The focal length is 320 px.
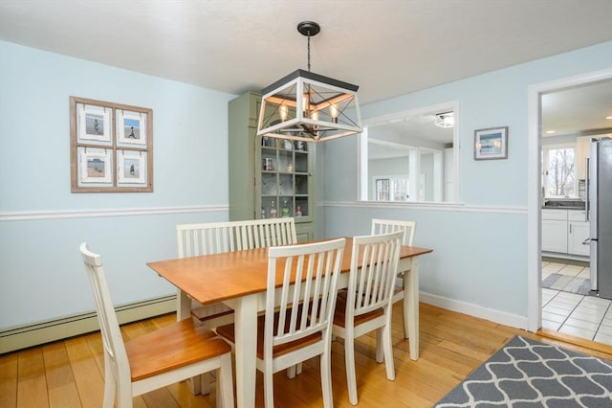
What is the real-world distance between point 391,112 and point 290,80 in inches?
86.1

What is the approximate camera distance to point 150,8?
186 centimetres

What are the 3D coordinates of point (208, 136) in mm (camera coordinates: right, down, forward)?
(-1012, -703, 3357)

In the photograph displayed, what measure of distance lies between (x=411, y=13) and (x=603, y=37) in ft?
4.83

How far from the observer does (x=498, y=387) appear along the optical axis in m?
1.89

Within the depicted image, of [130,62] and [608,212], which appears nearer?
[130,62]

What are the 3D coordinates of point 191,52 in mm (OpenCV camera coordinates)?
(-873, -1157, 2459)

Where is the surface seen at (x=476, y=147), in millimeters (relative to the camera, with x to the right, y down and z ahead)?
(1572, -524, 2965)

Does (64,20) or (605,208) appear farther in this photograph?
(605,208)

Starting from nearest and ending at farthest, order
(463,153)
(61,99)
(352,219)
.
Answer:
1. (61,99)
2. (463,153)
3. (352,219)

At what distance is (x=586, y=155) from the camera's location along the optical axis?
200 inches

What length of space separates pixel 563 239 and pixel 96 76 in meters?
6.47

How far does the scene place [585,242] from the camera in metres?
3.91

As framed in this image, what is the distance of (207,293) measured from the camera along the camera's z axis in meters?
1.36

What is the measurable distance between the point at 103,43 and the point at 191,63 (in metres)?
0.62

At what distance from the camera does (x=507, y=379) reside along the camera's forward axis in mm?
1962

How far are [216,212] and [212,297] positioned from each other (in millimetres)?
2225

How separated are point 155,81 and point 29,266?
1.84 m

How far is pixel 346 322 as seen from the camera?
1752 millimetres

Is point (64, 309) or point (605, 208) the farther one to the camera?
point (605, 208)

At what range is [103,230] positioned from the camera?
2.74 m

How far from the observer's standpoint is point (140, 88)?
9.55 feet

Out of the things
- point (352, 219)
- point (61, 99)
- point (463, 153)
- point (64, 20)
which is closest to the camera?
point (64, 20)
